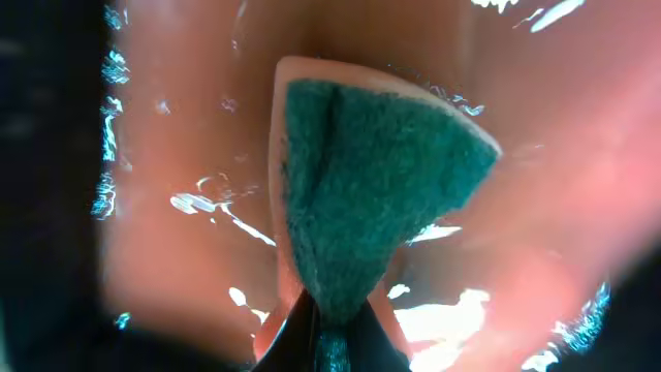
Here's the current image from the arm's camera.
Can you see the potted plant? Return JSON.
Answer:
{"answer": false}
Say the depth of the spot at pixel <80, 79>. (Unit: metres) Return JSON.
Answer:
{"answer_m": 0.089}
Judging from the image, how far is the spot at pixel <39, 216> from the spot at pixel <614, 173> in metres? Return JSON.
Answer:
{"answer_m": 0.164}
